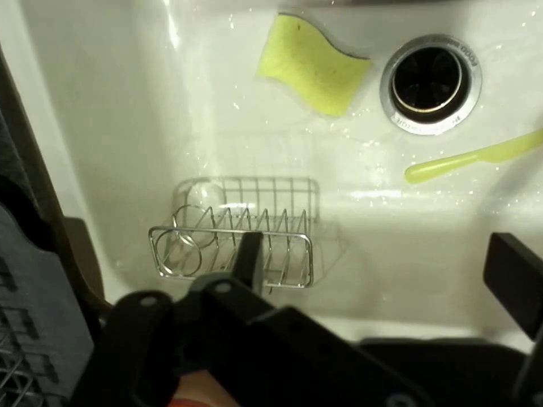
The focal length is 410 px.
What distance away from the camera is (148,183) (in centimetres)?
51.6

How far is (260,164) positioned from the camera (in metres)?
0.561

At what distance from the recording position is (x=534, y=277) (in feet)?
0.406

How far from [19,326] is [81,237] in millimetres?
115

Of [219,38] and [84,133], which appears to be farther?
[219,38]

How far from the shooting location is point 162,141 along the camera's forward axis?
533mm

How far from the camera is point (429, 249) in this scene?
507mm

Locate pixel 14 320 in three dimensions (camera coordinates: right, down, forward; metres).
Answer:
(-0.264, 0.121, 0.444)

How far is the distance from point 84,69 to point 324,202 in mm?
320

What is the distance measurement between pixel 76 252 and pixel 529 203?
52.3 cm

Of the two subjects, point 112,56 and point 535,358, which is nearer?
point 535,358

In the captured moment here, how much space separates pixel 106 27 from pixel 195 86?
0.123 meters

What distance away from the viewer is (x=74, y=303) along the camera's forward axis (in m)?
0.416

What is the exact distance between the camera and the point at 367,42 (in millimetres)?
459

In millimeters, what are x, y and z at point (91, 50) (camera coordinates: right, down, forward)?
(-180, -154, 429)

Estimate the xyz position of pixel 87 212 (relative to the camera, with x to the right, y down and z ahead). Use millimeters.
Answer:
(-185, 10, 432)

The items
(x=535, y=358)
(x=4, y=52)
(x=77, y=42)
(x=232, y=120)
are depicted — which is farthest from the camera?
(x=232, y=120)

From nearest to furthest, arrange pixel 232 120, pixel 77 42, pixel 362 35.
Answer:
pixel 77 42 → pixel 362 35 → pixel 232 120

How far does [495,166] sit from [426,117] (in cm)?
10.4

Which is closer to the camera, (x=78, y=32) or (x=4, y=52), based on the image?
(x=4, y=52)

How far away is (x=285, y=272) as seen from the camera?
49.0 cm

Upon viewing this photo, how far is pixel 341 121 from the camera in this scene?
508 millimetres

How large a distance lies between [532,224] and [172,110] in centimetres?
47.4
